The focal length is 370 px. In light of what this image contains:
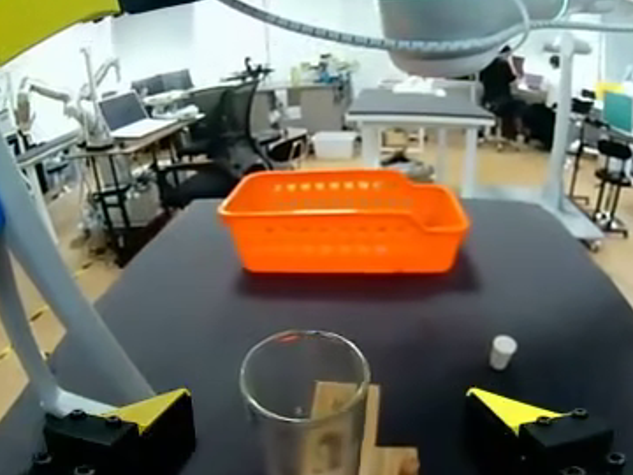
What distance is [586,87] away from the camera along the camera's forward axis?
421.6 cm

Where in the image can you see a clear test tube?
[305, 438]

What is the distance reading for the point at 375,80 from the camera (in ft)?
15.129

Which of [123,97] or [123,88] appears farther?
[123,88]

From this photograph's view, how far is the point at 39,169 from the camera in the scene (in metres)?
3.834

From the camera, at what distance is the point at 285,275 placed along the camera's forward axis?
0.460 m

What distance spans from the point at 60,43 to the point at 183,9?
6.484 ft

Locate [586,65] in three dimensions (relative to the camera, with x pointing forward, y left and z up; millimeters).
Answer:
(4083, -4000, 2659)

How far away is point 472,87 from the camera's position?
401.2 cm

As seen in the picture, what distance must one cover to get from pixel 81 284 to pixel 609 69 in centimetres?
679.7

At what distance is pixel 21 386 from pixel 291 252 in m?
1.633

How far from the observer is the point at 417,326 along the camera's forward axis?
361 millimetres

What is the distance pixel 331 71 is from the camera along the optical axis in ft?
12.215

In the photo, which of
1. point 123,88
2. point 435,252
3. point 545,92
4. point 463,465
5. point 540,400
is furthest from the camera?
point 545,92

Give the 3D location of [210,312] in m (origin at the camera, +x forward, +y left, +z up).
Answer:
(0.404, 0.120, -0.083)

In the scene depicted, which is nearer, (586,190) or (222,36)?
(586,190)

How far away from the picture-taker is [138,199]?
230.2 centimetres

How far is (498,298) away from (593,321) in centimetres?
12.2
